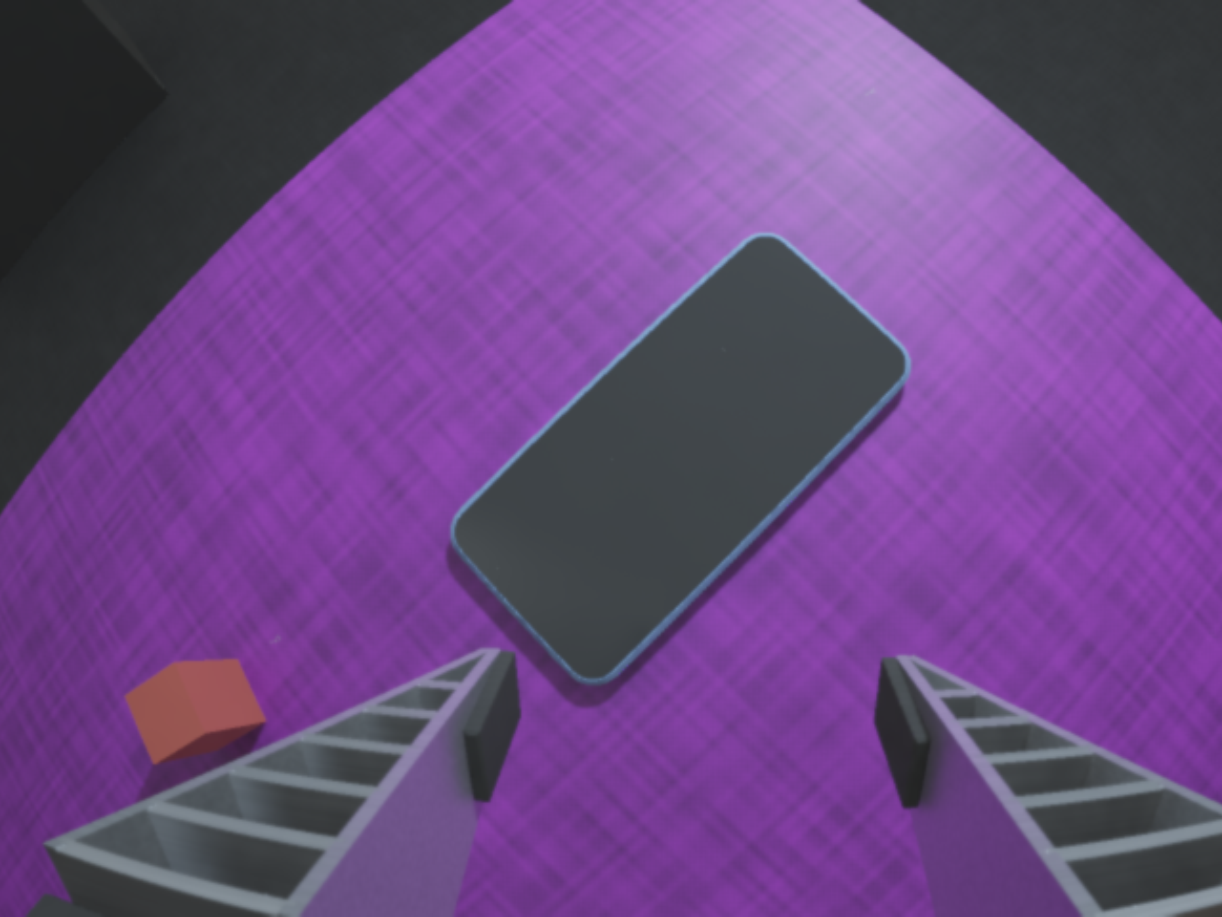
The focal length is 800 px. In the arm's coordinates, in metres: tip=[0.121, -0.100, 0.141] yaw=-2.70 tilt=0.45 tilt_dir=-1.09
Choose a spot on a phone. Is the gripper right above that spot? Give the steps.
Phone: at (678, 455)
Where the gripper would land: (706, 651)
Gap right in the image ≈ -0.010 m
Gap up in the image ≈ 0.063 m
Image right, in the arm's axes = (cos(yaw), sin(yaw)) = (cos(-2.70), sin(-2.70)) = (-0.904, -0.427)
Image up, in the arm's axes = (-sin(yaw), cos(yaw)) = (0.427, -0.904)
Move = gap right × image right + gap up × image up = -0.010 × (-0.904, -0.427) + 0.063 × (0.427, -0.904) = (0.036, -0.053) m
Target = tip + move = (0.121, -0.100) + (0.036, -0.053) = (0.157, -0.153) m
Distance to move = √(0.036² + (-0.053)²) = 0.064 m
Lined up (within 0.02 m)? 0.064 ≥ 0.02, so no
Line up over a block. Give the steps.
Block: at (193, 709)
Where the gripper would land: (706, 651)
Gap right in the image ≈ -0.163 m
Gap up in the image ≈ -0.028 m
Image right, in the arm's axes = (cos(yaw), sin(yaw)) = (cos(-2.70), sin(-2.70)) = (-0.904, -0.427)
Image up, in the arm's axes = (-sin(yaw), cos(yaw)) = (0.427, -0.904)
Move = gap right × image right + gap up × image up = -0.163 × (-0.904, -0.427) + (-0.028) × (0.427, -0.904) = (0.135, 0.095) m
Target = tip + move = (0.121, -0.100) + (0.135, 0.095) = (0.256, -0.005) m
Distance to move = √(0.135² + 0.095²) = 0.165 m
Lined up to begin with (within 0.02 m)? 0.165 ≥ 0.02, so no
